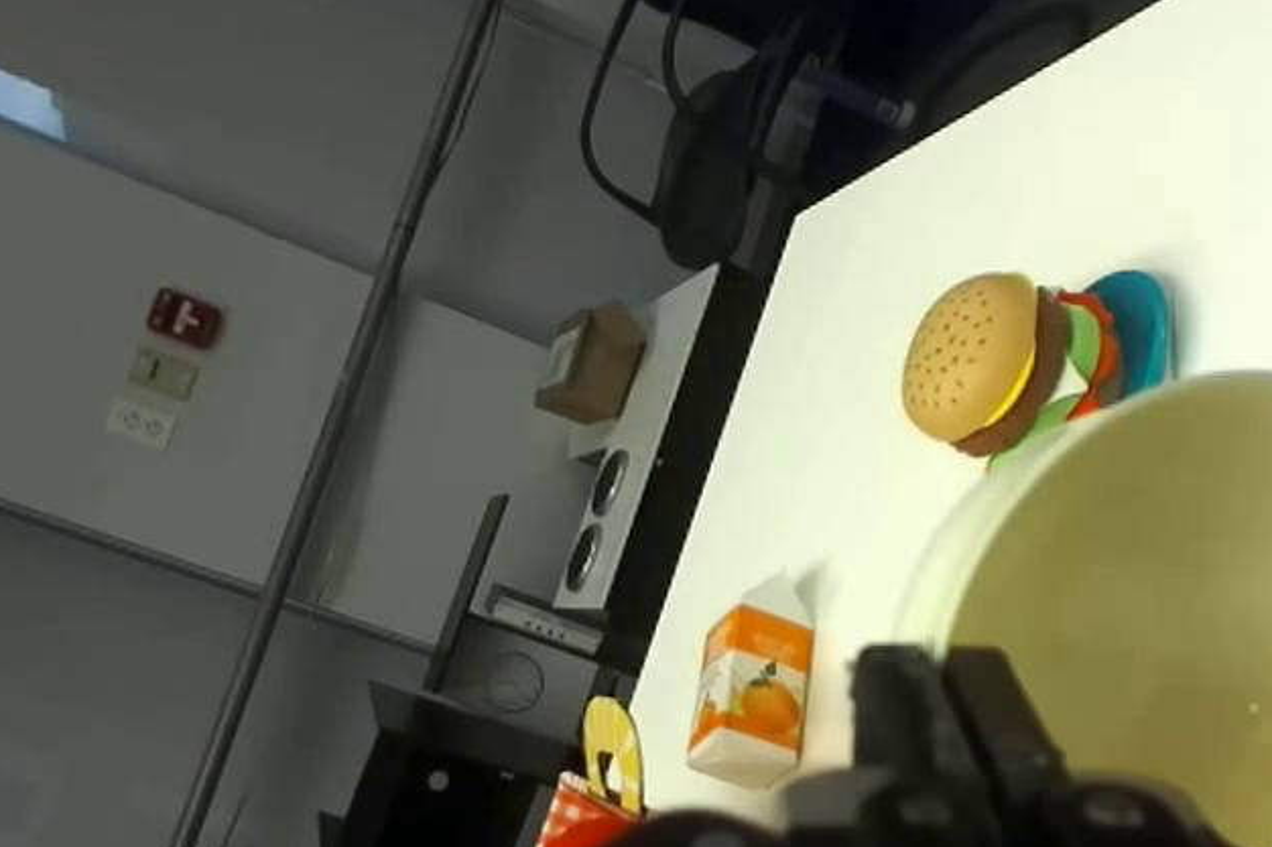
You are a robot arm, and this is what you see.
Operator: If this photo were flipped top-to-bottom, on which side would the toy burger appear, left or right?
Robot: Right.
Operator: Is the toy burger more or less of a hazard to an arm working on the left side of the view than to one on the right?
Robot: Less.
